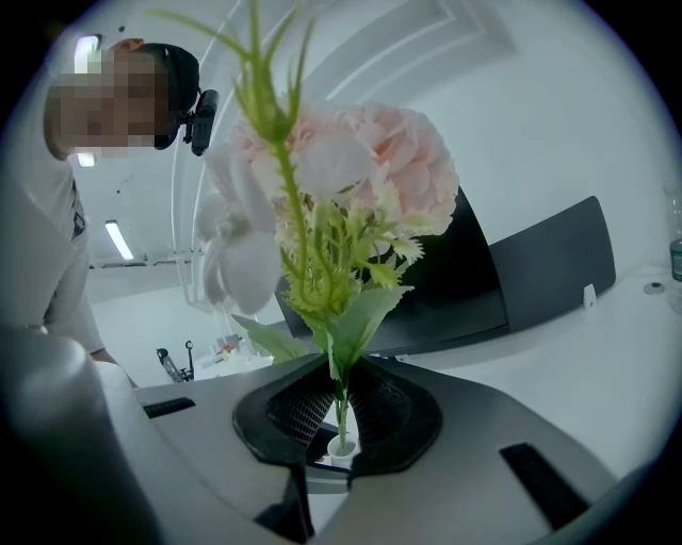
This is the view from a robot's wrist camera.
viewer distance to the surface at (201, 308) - 108 inches
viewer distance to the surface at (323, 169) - 3 inches
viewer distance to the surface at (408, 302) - 12 inches
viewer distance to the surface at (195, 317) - 102 inches
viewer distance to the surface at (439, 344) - 11 inches
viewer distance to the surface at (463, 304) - 10 inches
